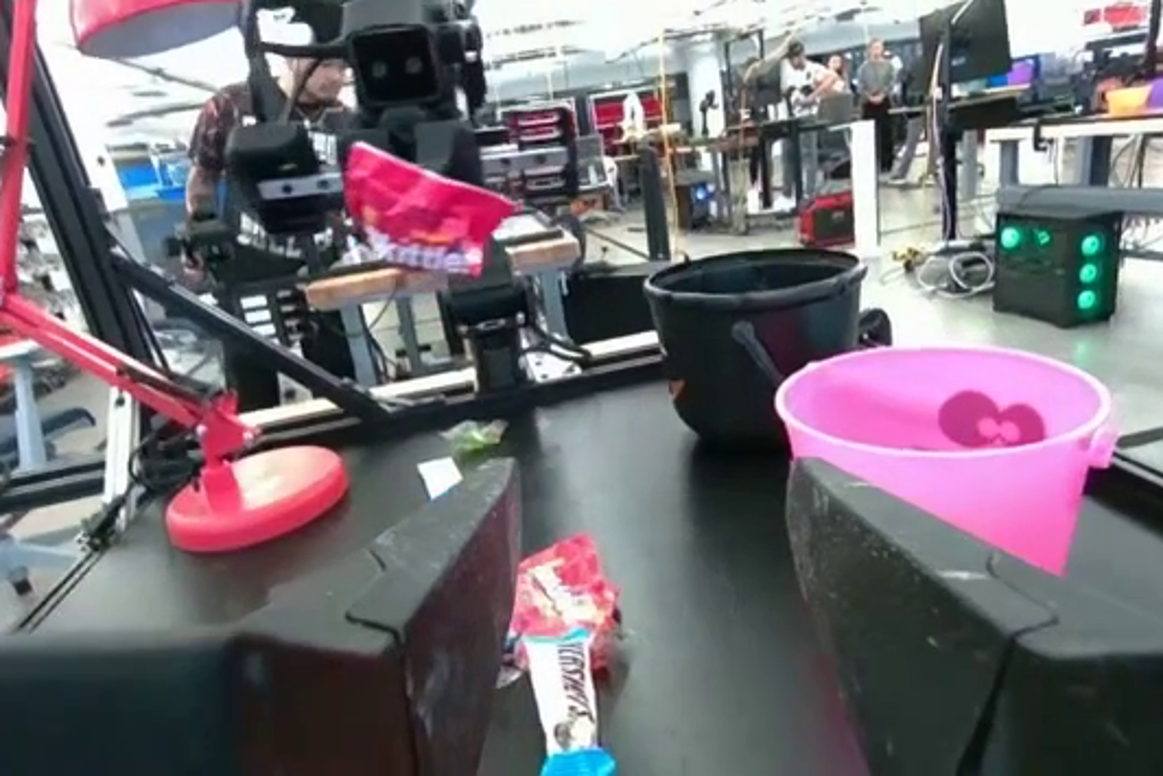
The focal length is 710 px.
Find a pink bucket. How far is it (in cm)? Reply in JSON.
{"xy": [973, 429], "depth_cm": 39.9}
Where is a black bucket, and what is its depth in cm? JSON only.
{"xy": [755, 309], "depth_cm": 50.2}
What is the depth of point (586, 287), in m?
2.58
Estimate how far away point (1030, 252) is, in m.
3.21
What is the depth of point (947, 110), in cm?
356.9
